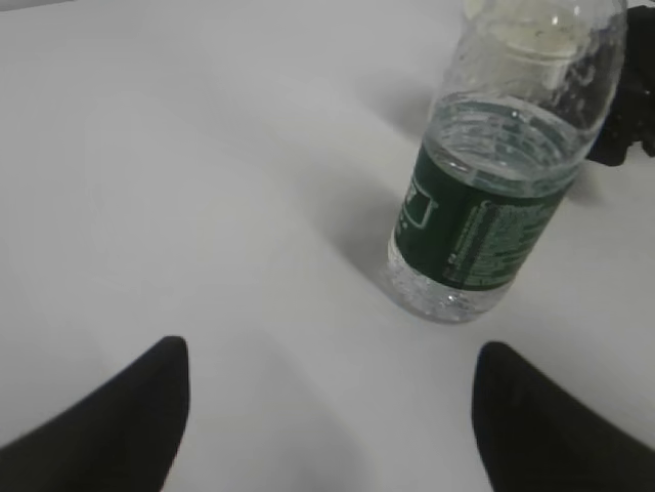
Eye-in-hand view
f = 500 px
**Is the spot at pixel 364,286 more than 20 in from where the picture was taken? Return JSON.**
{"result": false}

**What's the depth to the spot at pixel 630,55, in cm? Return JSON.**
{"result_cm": 28.8}

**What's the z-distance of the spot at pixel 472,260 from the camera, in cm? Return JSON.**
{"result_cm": 19.8}

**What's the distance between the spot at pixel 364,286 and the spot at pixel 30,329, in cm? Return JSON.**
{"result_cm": 14.2}

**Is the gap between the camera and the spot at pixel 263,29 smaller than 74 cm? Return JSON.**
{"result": true}

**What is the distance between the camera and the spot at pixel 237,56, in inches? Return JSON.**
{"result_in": 15.9}

